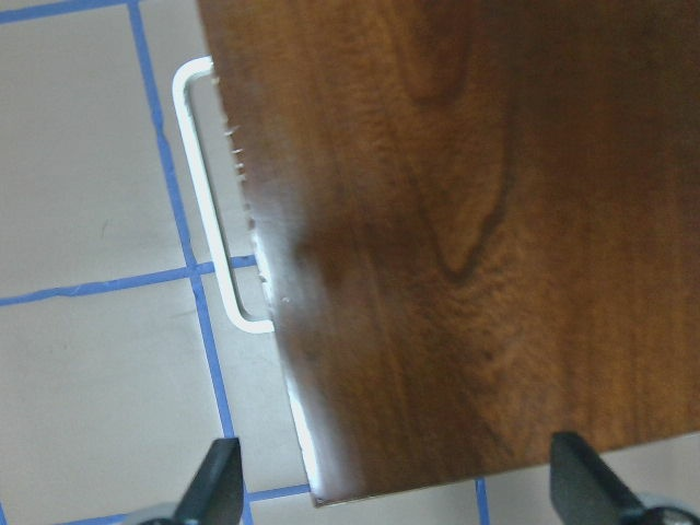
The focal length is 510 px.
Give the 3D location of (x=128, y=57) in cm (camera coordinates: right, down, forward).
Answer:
(-19.6, -17.7, 43.8)

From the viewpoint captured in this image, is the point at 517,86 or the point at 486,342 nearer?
the point at 517,86

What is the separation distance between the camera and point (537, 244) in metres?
0.265

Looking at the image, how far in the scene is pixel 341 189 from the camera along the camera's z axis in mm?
254

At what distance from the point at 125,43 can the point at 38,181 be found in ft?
0.477

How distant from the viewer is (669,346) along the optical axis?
278 millimetres

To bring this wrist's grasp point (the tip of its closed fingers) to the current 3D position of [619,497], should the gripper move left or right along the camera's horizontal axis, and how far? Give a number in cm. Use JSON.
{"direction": "right", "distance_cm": 4.6}

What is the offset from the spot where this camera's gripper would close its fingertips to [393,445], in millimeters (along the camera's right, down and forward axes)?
(9, 43, 119)

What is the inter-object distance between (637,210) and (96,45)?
43.8cm

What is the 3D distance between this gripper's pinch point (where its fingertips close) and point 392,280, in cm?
11.4

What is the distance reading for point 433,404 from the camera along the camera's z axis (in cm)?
27.7

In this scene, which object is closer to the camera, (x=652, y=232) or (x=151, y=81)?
(x=652, y=232)

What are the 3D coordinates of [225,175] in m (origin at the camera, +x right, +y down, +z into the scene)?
(-0.117, -0.078, 0.458)

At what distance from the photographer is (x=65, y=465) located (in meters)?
0.501

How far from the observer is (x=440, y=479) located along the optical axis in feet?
0.932

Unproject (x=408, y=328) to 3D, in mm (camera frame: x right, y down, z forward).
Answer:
(28, 36, 268)

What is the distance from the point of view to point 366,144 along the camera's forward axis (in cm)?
25.1

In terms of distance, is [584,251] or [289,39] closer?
[289,39]

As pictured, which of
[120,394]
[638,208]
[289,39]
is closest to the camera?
[289,39]

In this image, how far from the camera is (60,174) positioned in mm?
453

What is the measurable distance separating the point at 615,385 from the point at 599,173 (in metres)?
0.117

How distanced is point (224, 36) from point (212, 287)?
0.281m

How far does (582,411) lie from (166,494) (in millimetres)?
421

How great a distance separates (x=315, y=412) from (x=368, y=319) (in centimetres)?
5.9

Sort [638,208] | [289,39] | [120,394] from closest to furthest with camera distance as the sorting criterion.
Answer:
[289,39] < [638,208] < [120,394]

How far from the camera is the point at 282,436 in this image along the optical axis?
50.5 cm

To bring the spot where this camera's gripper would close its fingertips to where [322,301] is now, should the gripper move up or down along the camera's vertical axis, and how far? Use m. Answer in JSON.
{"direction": "up", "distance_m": 0.038}
